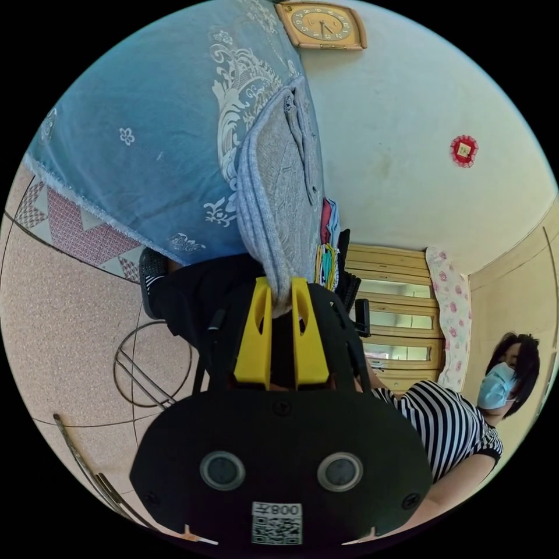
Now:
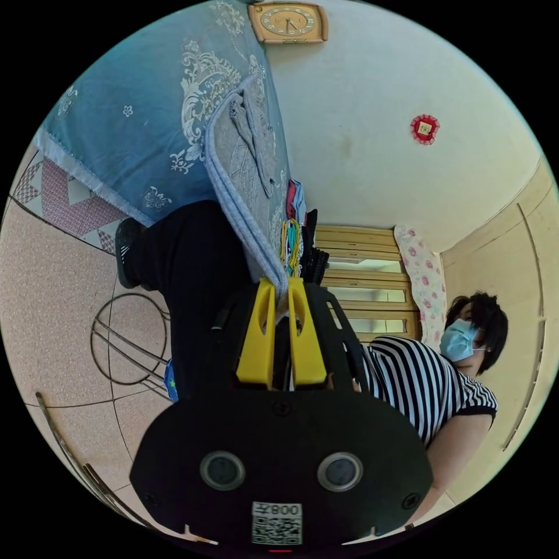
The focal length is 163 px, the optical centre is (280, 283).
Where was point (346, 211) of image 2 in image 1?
[379, 232]
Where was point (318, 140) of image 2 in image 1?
[356, 158]
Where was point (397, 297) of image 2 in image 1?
[424, 323]
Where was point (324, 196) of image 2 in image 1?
[359, 217]
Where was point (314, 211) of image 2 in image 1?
[347, 230]
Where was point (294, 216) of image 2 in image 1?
[328, 240]
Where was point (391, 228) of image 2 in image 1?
[423, 250]
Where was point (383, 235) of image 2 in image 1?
[414, 257]
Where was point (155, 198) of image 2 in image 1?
[185, 243]
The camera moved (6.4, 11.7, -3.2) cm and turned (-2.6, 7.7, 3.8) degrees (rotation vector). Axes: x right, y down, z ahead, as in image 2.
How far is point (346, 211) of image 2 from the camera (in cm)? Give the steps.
Same point in image 1: (379, 232)
Lens distortion: too large to triangulate
Depth by eye ~ 158.2 cm
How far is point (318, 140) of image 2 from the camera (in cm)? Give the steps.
Same point in image 1: (356, 158)
Lens distortion: too large to triangulate
Depth by eye ~ 83.4 cm
